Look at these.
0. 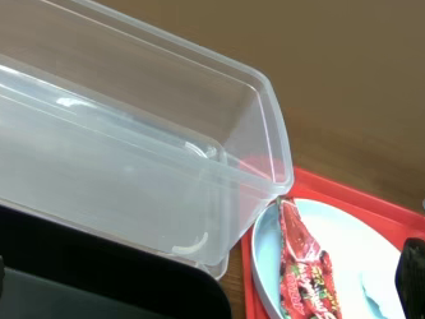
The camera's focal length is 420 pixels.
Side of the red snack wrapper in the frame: right.
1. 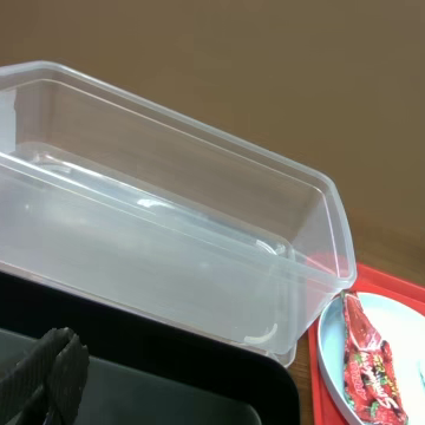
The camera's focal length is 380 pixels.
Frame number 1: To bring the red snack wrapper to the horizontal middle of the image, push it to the left.
